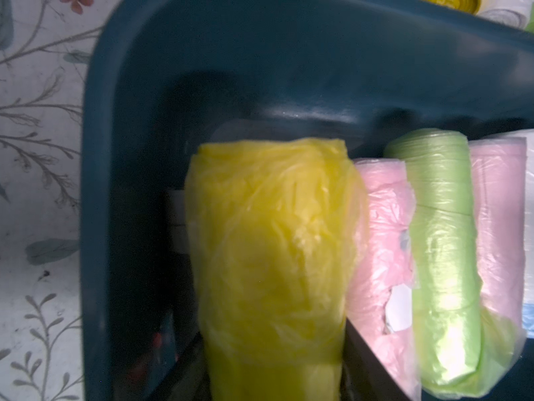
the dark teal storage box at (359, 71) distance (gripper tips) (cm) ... 12
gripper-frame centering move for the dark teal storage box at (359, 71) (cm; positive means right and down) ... (4, -9)
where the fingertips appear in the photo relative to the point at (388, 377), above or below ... above
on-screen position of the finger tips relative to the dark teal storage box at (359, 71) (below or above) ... below
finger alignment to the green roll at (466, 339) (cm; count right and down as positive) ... (11, 3)
